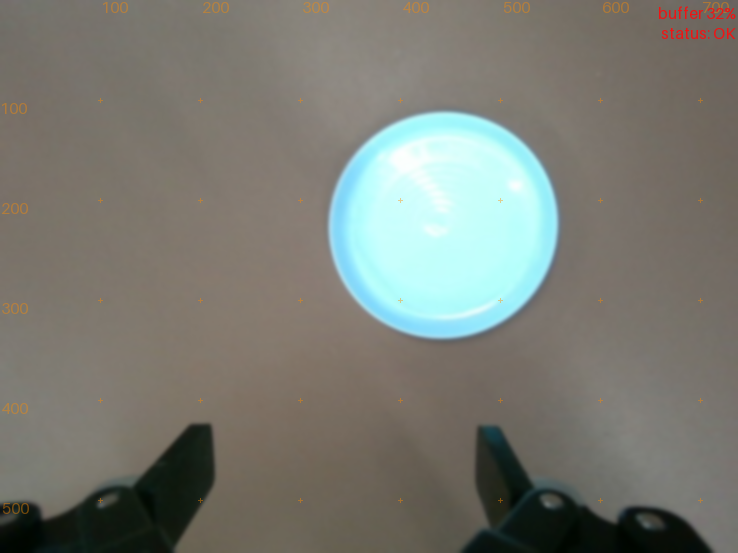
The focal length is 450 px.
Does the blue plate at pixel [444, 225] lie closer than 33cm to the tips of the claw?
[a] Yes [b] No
a
